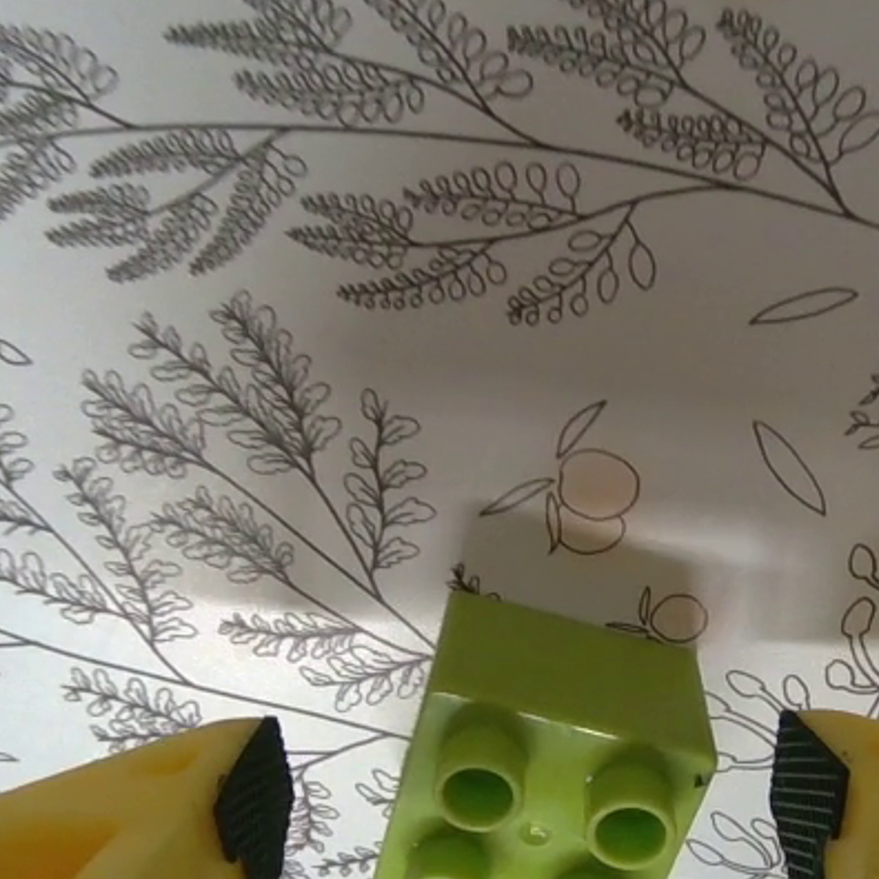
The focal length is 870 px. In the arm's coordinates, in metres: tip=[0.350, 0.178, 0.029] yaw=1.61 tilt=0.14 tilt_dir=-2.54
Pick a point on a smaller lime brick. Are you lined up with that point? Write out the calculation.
Smaller lime brick: at (562, 758)
Spot straight below the gripper: (532, 755)
Gap right in the image ≈ 0.003 m
Gap up in the image ≈ 0.002 m
Image right, in the arm's axes = (cos(yaw), sin(yaw)) = (cos(1.61), sin(1.61)) = (-0.039, 0.999)
Image up, in the arm's axes = (-sin(yaw), cos(yaw)) = (-0.999, -0.039)
Move = gap right × image right + gap up × image up = 0.003 × (-0.039, 0.999) + 0.002 × (-0.999, -0.039) = (-0.002, 0.003) m
New position = tip + move = (0.350, 0.178) + (-0.002, 0.003) = (0.348, 0.181) m
Distance to move = √((-0.002)² + 0.003²) = 0.004 m
Lined up (within 0.02 m)? 0.004 < 0.02, so yes
